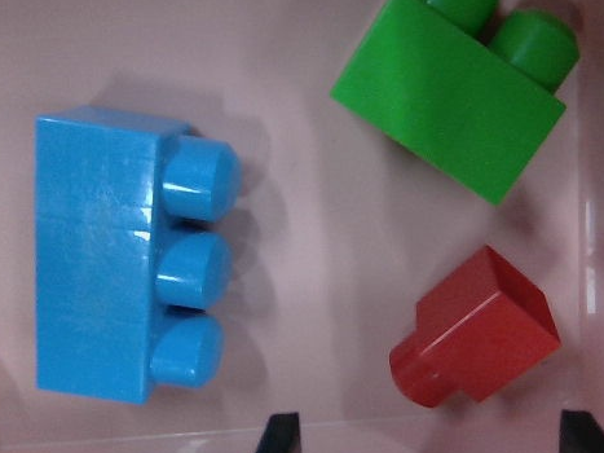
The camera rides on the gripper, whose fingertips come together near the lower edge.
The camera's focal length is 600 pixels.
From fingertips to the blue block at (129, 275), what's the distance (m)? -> 0.11
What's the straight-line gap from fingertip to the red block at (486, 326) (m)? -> 0.05
